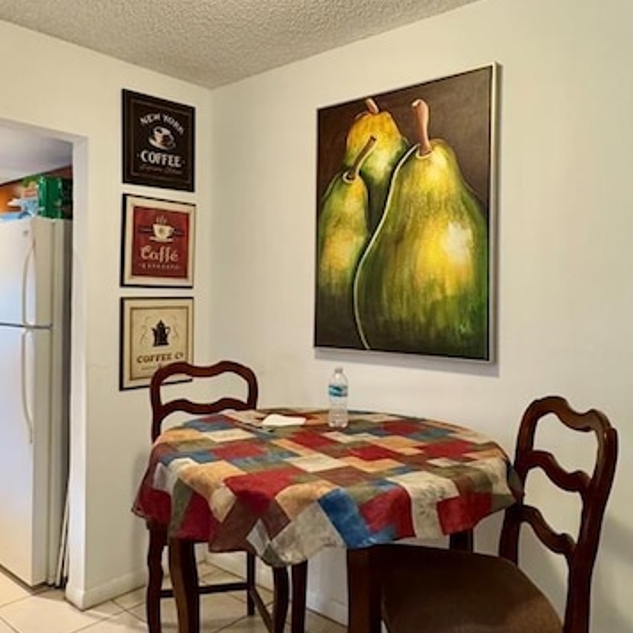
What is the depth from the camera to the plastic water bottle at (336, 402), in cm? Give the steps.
Opposite edges: (338, 366), (338, 429)
Physical size across the line of sight ≈ 24.1 cm
Size in the image = 429 − 366 = 63 px
Focal length ≈ 590 px
Distance from the camera = focal length × physical size / size in the image = 590 × 24.1 / 63 = 225.7 cm
